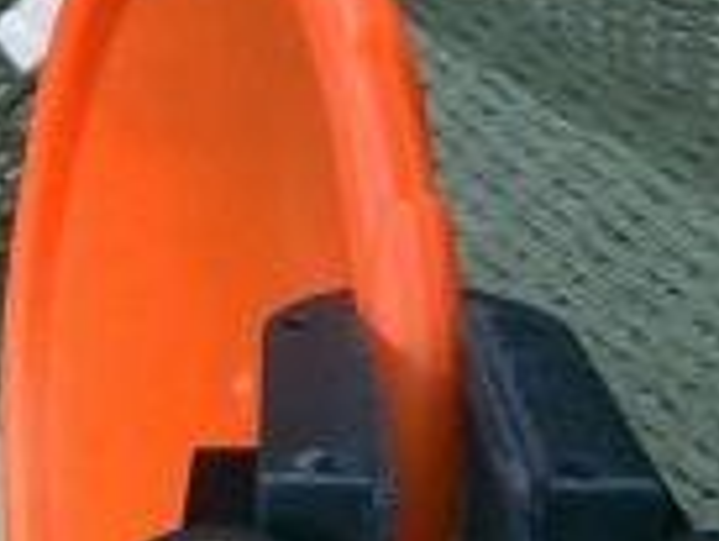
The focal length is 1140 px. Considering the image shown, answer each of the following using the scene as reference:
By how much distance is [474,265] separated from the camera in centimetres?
41.8

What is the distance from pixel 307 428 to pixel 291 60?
0.101 meters

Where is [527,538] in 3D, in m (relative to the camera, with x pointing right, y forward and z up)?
(0.011, 0.074, -0.017)

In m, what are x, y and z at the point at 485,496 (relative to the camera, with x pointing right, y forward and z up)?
(0.009, 0.084, -0.016)

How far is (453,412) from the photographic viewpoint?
0.299 feet

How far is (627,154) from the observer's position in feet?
1.402

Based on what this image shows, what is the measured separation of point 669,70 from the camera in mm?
425

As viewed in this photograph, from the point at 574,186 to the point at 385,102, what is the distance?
33.8 cm

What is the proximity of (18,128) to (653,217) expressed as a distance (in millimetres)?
238

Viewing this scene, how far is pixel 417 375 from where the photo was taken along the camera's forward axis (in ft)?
0.297

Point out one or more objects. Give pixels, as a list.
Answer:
- plate [191,275]

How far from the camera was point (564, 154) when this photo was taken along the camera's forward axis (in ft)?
1.420

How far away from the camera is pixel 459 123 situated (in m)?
0.451

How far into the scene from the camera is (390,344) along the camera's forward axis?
9.2cm
